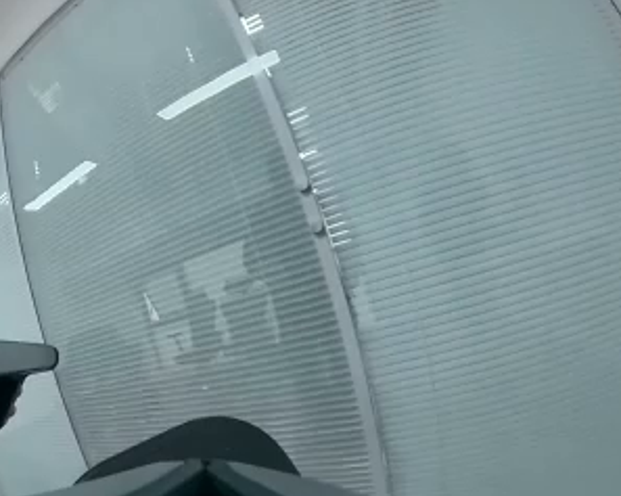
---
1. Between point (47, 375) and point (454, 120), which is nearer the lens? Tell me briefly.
Pretty sure it's point (454, 120).
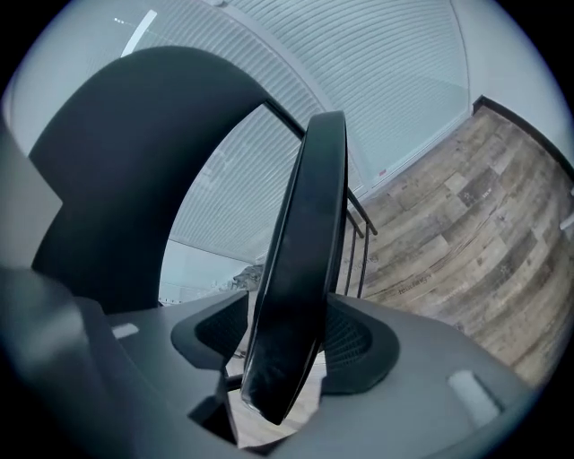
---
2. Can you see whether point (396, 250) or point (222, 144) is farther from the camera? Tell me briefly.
Point (396, 250), by depth.
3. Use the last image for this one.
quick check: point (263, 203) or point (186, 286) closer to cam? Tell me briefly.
Point (263, 203) is closest.
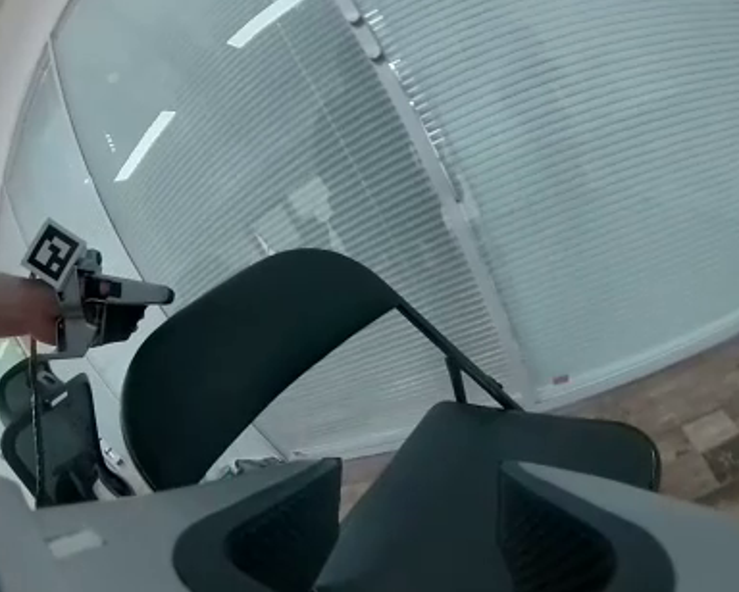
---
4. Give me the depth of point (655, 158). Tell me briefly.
That's 466 mm.
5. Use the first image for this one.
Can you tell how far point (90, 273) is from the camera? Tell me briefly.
I'd estimate 895 mm.
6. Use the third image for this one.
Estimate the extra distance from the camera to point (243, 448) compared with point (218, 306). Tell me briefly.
Around 909 mm, I think.
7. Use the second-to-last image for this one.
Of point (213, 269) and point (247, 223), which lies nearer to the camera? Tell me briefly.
Looks like point (247, 223).
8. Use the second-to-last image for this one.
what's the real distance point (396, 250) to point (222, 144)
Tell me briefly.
approx 924 mm
